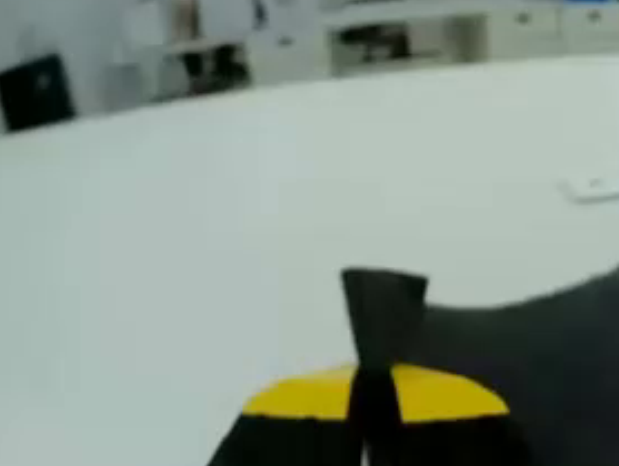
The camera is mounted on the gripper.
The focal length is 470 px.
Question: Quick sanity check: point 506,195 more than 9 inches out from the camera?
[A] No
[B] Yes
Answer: [B]

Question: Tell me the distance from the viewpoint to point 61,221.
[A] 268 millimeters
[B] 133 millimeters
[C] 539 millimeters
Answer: [C]

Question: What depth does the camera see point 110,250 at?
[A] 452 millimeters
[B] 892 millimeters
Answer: [A]

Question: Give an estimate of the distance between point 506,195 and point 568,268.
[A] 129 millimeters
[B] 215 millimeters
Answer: [A]

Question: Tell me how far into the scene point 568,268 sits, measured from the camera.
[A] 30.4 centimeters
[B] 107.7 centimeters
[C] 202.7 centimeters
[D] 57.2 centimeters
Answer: [A]

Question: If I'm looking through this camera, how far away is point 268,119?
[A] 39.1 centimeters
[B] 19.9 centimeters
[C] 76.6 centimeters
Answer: [C]

